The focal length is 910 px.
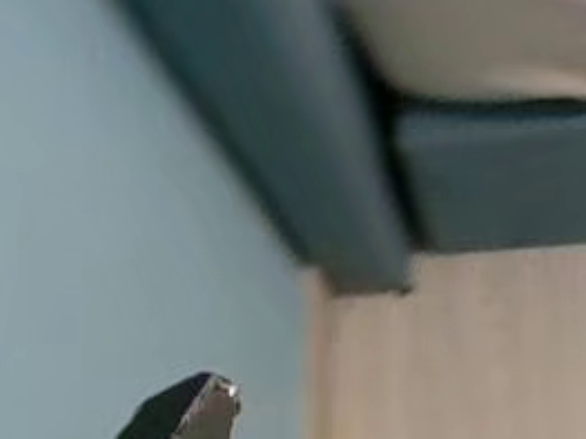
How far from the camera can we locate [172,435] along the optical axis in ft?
0.29

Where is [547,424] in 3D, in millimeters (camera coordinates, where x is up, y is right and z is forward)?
(-174, 216, 746)

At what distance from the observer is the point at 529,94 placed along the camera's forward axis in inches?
24.44

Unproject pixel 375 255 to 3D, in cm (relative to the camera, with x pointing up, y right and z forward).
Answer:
(-3.1, 7.1, 76.8)

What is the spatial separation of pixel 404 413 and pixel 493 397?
3.14 inches

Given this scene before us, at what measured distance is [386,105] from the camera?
680 mm

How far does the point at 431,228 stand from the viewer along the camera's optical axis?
798 mm

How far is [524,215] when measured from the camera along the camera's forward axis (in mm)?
771

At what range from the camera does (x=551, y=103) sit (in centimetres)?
63.3

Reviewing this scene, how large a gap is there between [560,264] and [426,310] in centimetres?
12.7

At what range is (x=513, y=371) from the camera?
772 mm

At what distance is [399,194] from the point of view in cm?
75.6

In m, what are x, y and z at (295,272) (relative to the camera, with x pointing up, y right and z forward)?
(-0.047, 0.003, 0.777)

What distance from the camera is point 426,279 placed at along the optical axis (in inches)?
32.61
